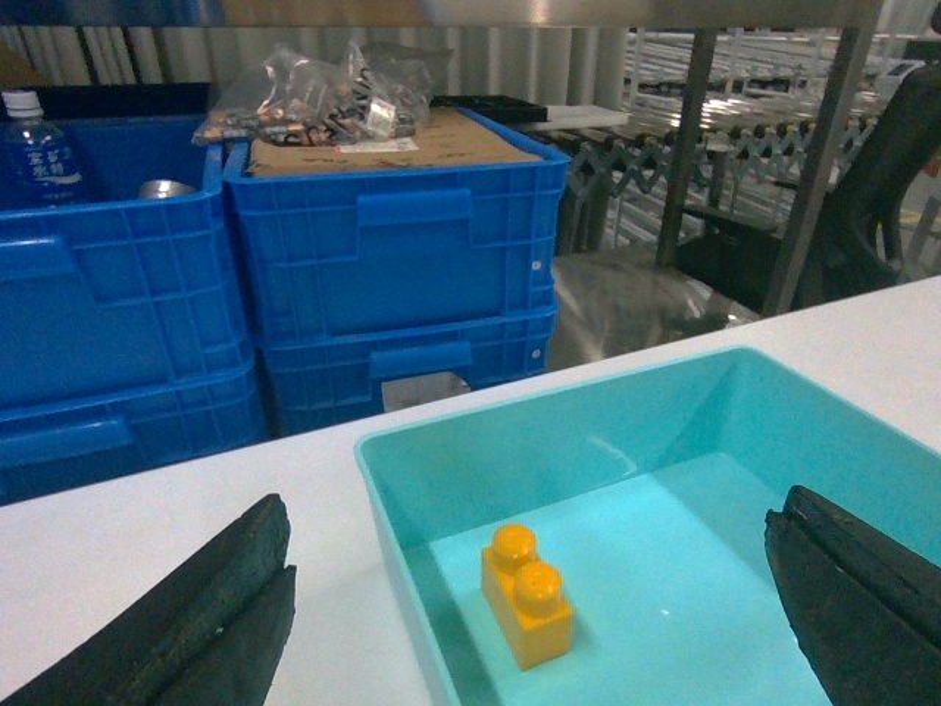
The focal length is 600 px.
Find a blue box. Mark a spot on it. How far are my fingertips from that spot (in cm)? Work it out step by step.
Where the fingertips would meet: pixel (536, 502), depth ≈ 10.0 cm
Blue box: pixel (403, 249), depth ≈ 56.4 cm
Forward = object depth - fingertip depth = 56.4 - 10.0 = 46.4 cm
Right of the fingertips ≈ -8.5 cm
Down from the fingertips ≈ -13.5 cm
Distance = sqrt(forward^2 + right^2 + down^2) = sqrt(46.4^2 + (-8.5)^2 + (-13.5)^2) = 49.1 cm
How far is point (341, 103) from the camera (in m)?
0.703
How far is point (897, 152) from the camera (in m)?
1.239
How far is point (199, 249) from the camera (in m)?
0.471
